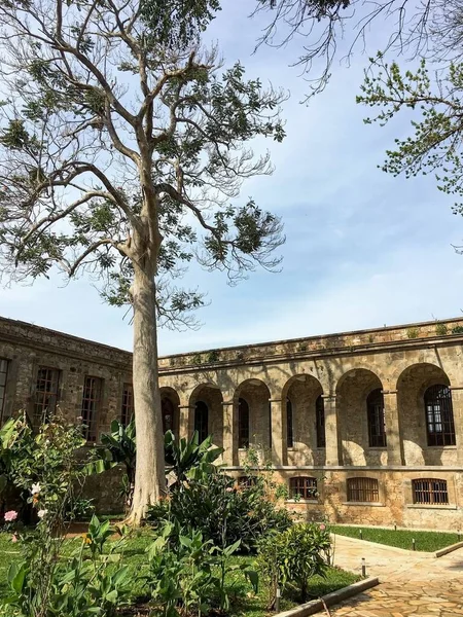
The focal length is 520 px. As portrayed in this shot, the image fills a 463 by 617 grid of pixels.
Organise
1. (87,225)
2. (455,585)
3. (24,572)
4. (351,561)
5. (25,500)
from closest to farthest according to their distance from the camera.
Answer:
(24,572), (455,585), (351,561), (25,500), (87,225)

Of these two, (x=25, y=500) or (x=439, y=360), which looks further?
(x=439, y=360)

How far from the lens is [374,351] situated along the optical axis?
19.5 meters

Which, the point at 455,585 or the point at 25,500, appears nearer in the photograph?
the point at 455,585

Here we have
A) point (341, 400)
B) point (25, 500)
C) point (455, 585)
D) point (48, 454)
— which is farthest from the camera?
point (341, 400)

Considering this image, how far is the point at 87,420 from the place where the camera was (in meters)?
20.7

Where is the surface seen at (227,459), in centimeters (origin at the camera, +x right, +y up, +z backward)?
(-15, -627, -2180)

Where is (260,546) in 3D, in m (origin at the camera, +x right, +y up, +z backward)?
(0.39, -3.19, -7.03)

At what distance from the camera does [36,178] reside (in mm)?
14273

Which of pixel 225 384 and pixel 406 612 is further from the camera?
pixel 225 384

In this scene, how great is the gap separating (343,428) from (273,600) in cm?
1552

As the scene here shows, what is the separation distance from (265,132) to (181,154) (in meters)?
2.93

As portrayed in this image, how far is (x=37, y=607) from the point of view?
4562 millimetres

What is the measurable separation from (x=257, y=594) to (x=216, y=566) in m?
1.68

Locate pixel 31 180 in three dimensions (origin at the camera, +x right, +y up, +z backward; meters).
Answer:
(-5.51, 3.53, -14.45)

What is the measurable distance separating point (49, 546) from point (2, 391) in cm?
1368

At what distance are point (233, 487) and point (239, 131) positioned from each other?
1046 cm

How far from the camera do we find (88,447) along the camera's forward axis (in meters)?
19.9

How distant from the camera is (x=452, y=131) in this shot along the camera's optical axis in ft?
26.0

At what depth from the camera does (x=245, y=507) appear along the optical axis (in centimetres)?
995

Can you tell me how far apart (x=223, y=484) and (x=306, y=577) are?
354 centimetres

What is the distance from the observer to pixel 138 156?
48.7 feet

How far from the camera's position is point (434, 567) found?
1030 centimetres
